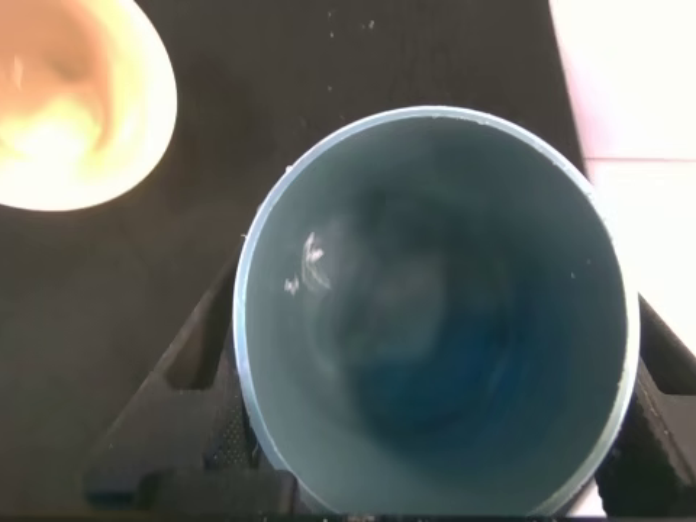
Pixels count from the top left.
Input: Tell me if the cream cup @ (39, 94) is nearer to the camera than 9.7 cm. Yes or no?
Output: no
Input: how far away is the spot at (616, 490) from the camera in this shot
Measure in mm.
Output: 80 mm
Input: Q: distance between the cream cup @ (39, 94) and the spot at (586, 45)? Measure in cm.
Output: 41.8 cm
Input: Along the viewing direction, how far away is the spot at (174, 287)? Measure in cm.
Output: 28.8 cm
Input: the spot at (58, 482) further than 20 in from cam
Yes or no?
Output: no
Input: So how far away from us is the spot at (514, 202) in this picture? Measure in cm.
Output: 9.6 cm
